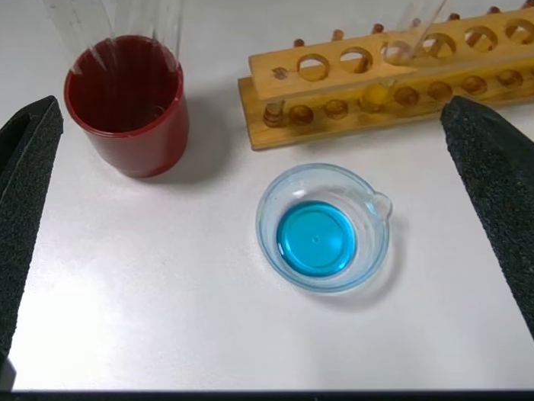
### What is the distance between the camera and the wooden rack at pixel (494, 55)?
Approx. 332 mm

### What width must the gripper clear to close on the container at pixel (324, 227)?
Approx. 98 mm

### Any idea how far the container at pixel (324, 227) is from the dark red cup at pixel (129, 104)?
Approx. 180 mm

